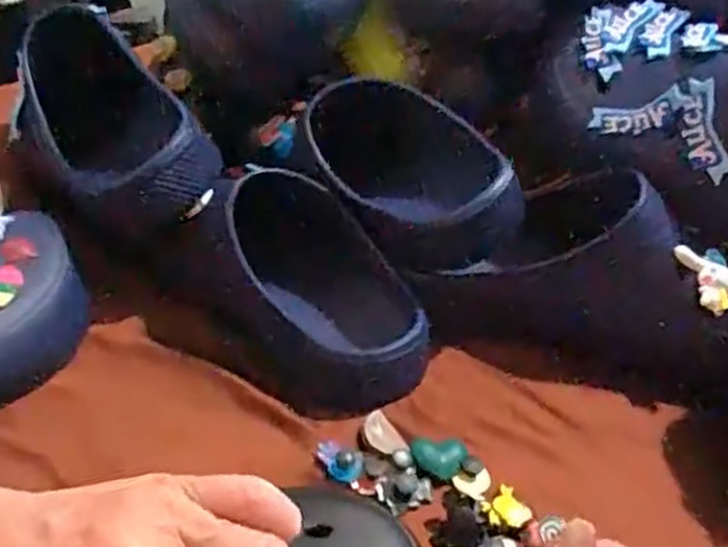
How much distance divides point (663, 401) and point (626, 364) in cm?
3.1

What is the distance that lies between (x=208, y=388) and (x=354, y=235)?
133 millimetres

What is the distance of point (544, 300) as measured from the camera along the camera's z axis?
49.4 centimetres

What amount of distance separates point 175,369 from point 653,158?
0.328 m

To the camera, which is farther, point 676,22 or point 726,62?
point 676,22

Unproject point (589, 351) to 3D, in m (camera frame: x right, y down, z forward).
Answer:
(0.144, 0.050, 0.491)

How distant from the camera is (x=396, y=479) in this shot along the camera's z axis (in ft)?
1.356

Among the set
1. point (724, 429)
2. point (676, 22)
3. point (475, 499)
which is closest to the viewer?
point (475, 499)

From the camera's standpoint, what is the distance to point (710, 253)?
46.9 cm

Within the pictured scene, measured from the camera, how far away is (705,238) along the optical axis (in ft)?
1.547

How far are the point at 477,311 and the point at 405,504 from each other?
14.4cm

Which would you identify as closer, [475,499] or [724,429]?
[475,499]

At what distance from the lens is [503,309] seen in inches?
19.59

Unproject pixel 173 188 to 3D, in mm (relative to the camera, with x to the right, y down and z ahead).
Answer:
(-121, -54, 492)

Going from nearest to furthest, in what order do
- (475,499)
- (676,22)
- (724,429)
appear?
1. (475,499)
2. (724,429)
3. (676,22)

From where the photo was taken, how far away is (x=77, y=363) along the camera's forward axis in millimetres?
466

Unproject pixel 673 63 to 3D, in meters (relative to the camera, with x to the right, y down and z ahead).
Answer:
(0.204, -0.139, 0.507)

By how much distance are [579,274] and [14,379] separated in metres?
0.344

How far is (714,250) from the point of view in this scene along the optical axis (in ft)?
1.537

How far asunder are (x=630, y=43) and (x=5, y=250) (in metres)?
0.427

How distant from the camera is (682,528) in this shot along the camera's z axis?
42.9 cm

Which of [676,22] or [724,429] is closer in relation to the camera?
[724,429]

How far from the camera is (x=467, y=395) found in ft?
1.557
